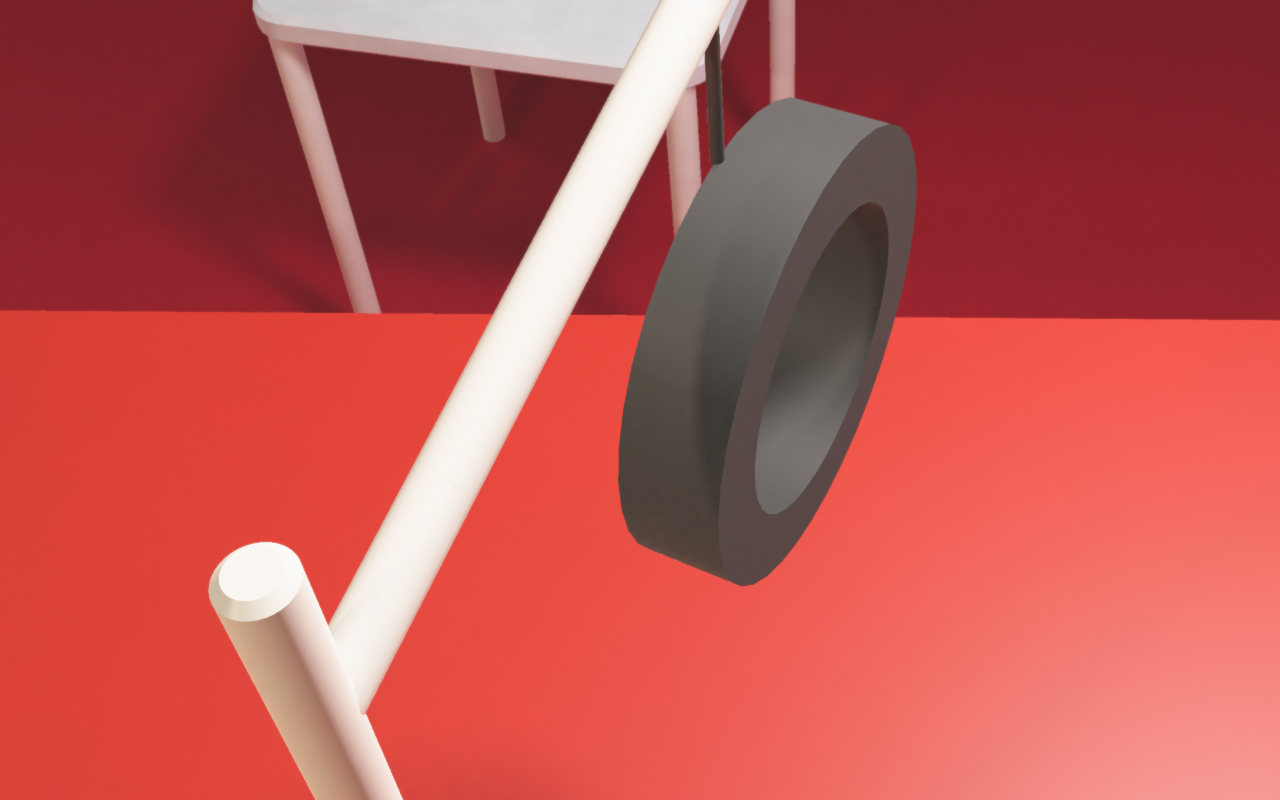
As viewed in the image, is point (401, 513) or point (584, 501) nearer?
point (401, 513)

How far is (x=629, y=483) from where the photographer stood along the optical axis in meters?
0.32

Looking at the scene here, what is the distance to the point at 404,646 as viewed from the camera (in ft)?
1.90

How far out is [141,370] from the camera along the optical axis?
2.249ft

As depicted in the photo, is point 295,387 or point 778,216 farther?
point 295,387

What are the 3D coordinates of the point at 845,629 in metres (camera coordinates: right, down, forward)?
(0.078, 0.087, 0.570)

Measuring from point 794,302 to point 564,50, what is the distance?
1.02 meters

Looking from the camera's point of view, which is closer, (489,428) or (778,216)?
(489,428)

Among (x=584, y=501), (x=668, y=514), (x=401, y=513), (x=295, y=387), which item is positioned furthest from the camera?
(x=295, y=387)

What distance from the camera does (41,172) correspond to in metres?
1.96

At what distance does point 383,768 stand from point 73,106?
2.00 m

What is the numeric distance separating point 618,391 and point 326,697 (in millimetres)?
435

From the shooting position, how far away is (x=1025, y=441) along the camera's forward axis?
62.2 centimetres

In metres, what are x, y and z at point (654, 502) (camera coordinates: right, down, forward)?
(0.003, 0.022, 0.323)

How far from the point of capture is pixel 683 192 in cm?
137.3

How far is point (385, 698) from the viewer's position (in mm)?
565

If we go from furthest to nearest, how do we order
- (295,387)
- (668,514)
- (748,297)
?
(295,387)
(668,514)
(748,297)

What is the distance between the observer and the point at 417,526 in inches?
9.56

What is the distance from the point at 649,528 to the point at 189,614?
325 millimetres

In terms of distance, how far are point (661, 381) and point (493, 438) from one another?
0.213 ft

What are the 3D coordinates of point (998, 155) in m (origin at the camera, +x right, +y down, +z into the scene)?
(0.439, -0.299, 1.848)

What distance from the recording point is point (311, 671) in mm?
219
